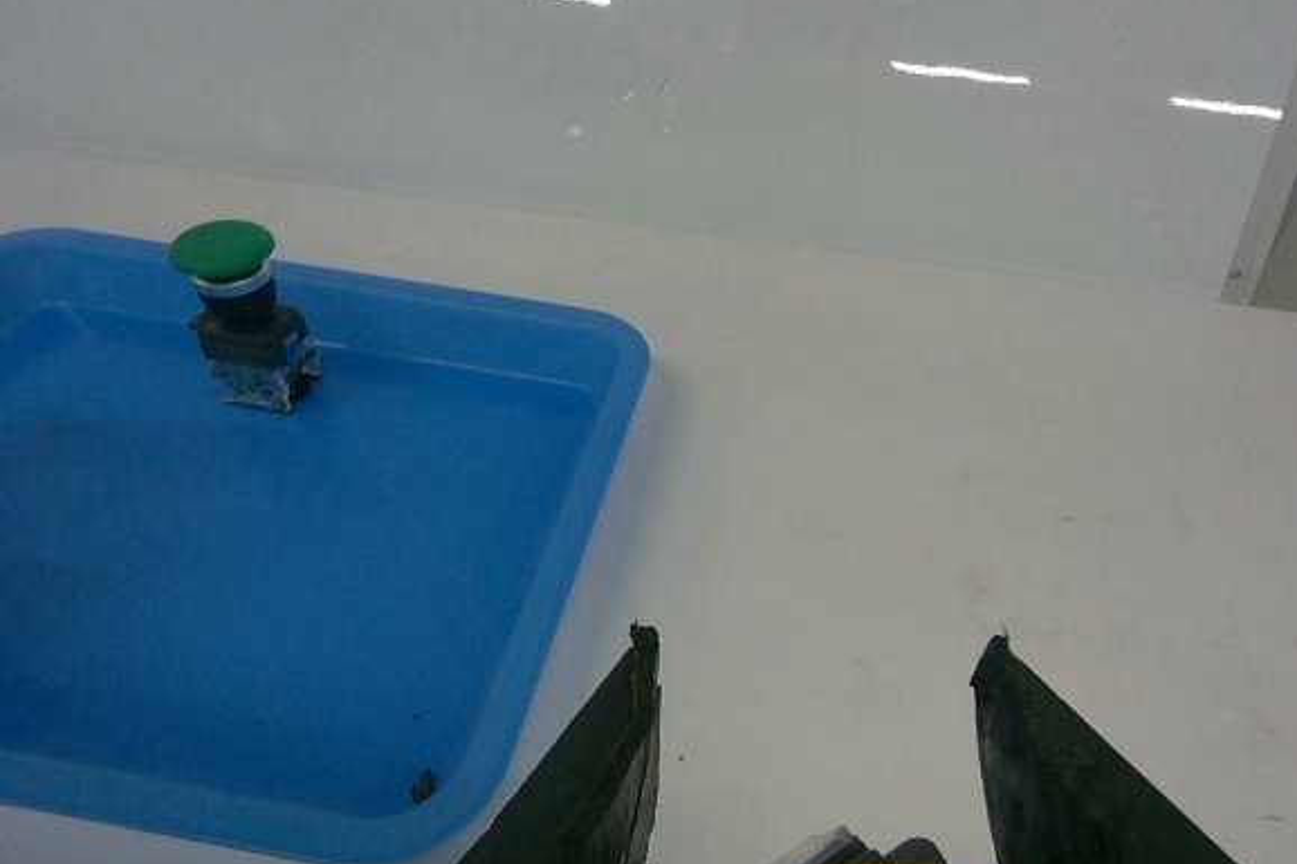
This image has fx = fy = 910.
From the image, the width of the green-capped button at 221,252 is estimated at 38 millimetres.
